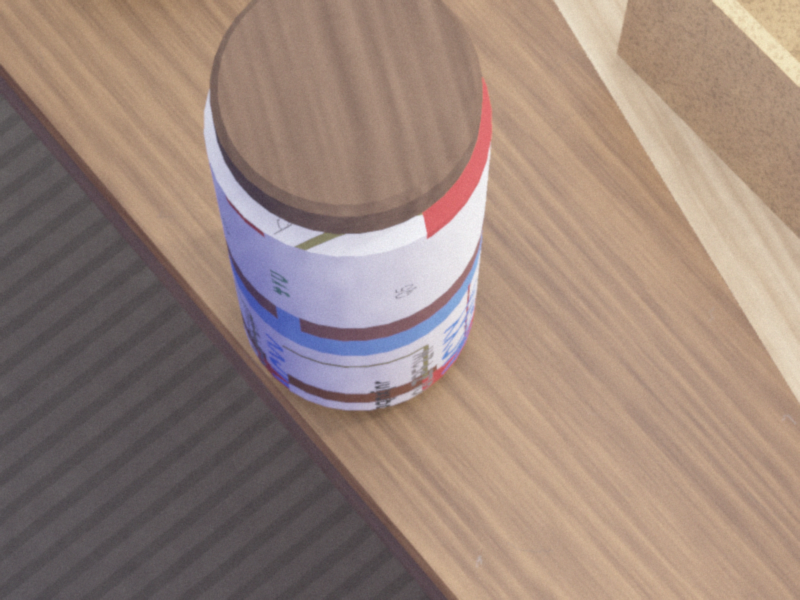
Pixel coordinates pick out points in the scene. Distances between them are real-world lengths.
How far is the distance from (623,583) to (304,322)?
0.124 m

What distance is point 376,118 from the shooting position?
1.616 feet

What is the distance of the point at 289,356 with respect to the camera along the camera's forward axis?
1.937 feet

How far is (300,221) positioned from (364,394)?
12.0cm

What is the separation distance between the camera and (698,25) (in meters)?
0.602

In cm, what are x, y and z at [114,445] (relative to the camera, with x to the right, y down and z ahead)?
(-16.5, 8.4, 130.5)

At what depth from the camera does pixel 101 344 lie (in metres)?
1.325

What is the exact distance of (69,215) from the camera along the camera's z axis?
4.434 ft

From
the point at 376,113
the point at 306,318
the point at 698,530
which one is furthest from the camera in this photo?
the point at 698,530

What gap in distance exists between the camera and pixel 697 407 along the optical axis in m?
0.627

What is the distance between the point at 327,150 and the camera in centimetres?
49.0

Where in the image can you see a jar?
[351, 190]

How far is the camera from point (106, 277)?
133.9cm

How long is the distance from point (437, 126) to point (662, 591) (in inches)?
7.01

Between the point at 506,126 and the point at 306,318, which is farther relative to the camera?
the point at 506,126

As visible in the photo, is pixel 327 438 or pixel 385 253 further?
pixel 327 438

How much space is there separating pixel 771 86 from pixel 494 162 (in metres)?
0.094

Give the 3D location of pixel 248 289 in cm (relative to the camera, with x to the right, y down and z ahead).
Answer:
(-3.8, -0.3, 56.4)
